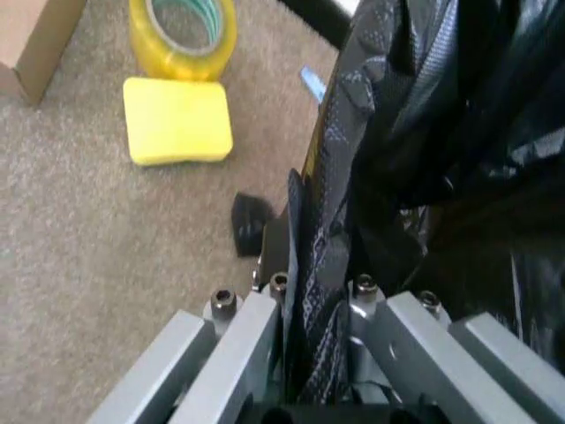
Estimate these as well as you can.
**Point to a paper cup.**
I don't see the paper cup anywhere in the frame.

**I need to know if the tape roll is closer than 50 cm to the camera. Return a boolean.**
true

**what is distance between the yellow sponge @ 177,119 and the point at 290,24**
about 23.3 cm

**Are the camera and the point at 162,75 separated by more than 20 cm? Return a boolean.**
true

